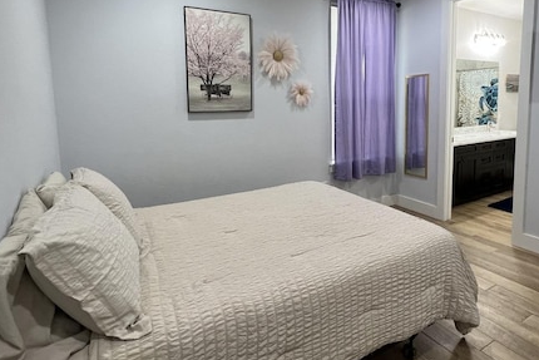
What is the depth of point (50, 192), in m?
1.529
